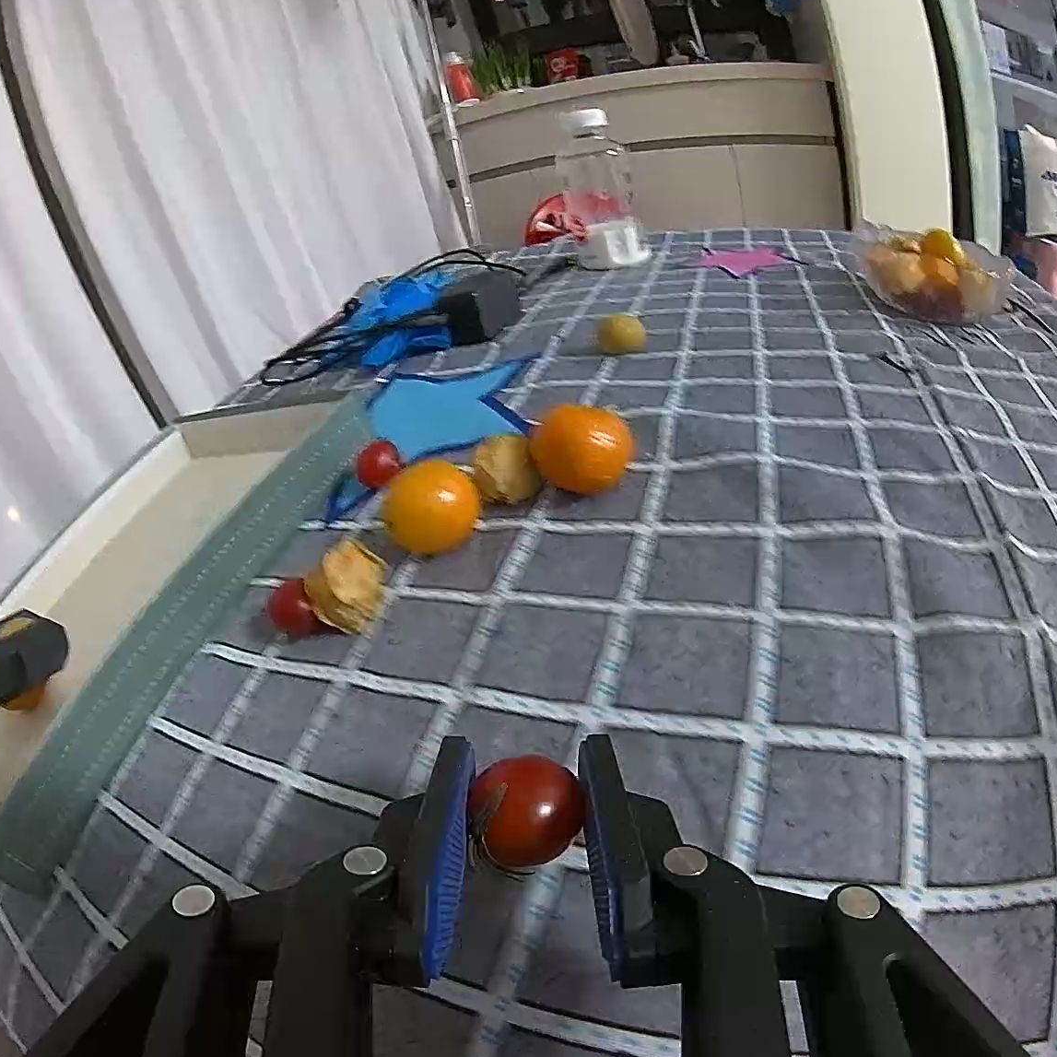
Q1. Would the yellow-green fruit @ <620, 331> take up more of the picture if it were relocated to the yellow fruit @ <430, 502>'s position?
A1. yes

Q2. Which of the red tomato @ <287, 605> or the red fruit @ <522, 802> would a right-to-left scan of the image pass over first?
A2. the red fruit

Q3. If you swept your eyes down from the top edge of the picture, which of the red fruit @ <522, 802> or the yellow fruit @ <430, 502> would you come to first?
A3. the yellow fruit

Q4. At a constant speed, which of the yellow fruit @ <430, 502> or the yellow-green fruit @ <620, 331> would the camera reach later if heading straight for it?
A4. the yellow-green fruit

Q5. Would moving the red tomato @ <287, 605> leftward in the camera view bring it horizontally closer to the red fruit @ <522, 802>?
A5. no

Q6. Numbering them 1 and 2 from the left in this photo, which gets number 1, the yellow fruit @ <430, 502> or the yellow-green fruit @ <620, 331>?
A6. the yellow fruit

